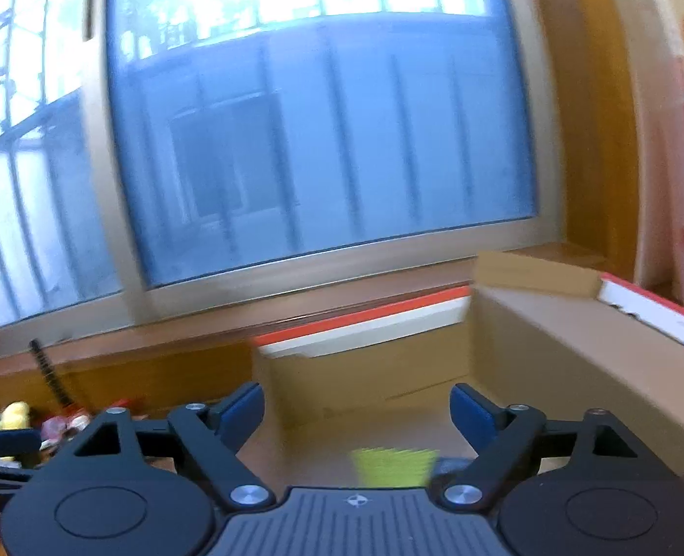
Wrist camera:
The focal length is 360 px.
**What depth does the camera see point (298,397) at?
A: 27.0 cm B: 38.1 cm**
B

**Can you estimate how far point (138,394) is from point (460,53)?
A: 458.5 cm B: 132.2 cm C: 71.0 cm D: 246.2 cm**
C

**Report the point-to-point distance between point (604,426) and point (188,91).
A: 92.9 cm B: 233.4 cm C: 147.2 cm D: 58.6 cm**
D

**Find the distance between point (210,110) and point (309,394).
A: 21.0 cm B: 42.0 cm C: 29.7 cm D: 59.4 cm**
B

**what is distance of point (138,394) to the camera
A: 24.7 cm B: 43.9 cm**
B

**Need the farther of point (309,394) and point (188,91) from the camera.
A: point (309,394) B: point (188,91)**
B

